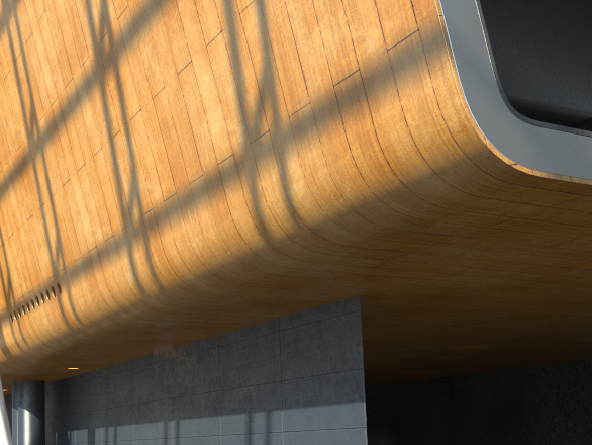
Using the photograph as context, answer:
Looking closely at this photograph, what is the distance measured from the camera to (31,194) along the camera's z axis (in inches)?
454

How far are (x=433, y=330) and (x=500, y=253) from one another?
4.84 meters

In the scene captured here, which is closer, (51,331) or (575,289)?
(575,289)

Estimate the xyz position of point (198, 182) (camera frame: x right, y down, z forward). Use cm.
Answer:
(-83, -33, 762)

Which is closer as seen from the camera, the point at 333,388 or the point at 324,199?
the point at 324,199

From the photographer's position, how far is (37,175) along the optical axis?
11.2 meters

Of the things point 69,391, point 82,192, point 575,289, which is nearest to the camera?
point 575,289

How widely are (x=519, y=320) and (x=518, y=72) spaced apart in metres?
4.44

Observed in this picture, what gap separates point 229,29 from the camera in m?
6.82

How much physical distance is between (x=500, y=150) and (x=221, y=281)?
365 centimetres

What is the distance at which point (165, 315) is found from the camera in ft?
31.7

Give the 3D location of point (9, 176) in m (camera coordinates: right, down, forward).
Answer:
(-3.92, -0.63, 12.22)

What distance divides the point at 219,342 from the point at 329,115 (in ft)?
19.9

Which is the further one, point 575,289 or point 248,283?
point 575,289

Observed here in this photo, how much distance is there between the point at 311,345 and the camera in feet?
31.1

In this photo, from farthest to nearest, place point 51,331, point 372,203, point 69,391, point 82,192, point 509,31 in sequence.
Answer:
point 69,391 > point 509,31 > point 51,331 > point 82,192 > point 372,203

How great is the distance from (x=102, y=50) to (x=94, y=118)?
0.78 meters

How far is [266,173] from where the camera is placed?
22.0ft

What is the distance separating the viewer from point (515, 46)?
46.0 ft

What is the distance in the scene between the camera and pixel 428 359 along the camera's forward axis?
53.1 ft

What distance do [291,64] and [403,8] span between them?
3.88 feet

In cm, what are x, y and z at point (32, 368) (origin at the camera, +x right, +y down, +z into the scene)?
(-459, 252, 1517)

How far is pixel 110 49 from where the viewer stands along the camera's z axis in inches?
342
